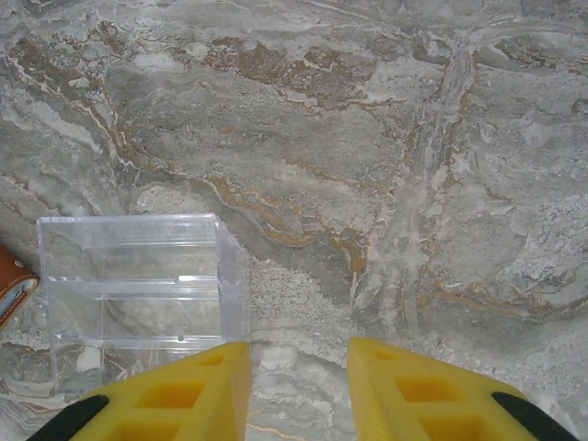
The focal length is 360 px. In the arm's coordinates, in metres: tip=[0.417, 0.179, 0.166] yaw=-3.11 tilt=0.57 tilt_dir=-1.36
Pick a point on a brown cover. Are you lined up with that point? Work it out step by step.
Brown cover: pixel (13, 273)
Going straight down, the gripper lands at: (323, 300)
Error right in the picture ≈ -0.216 m
Error up in the picture ≈ 0.021 m
Picture right, in the arm's axes = (cos(yaw), sin(yaw)) = (cos(-3.11), sin(-3.11)) = (-1.000, -0.032)
Picture up, in the arm's axes = (-sin(yaw), cos(yaw)) = (0.032, -1.000)
Move = error right × picture right + error up × picture up = -0.216 × (-1.000, -0.032) + 0.021 × (0.032, -1.000) = (0.217, -0.014) m
New position = tip + move = (0.417, 0.179) + (0.217, -0.014) = (0.634, 0.165) m
Length of the move = √(0.217² + (-0.014)²) = 0.217 m
Lined up (within 0.02 m)? 0.217 ≥ 0.02, so no
